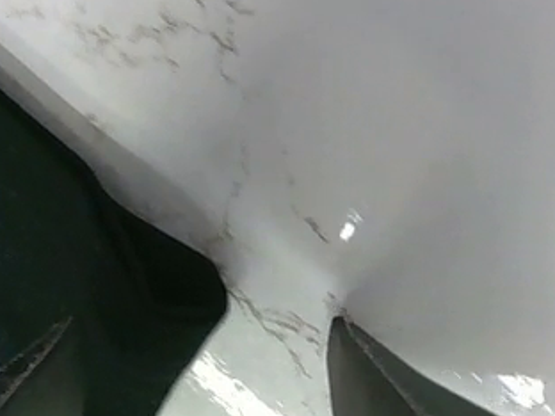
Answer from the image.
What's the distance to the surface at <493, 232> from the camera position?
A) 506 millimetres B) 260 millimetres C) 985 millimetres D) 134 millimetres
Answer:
D)
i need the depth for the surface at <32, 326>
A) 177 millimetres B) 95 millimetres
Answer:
A)
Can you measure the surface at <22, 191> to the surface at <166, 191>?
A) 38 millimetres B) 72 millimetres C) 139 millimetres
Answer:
A)
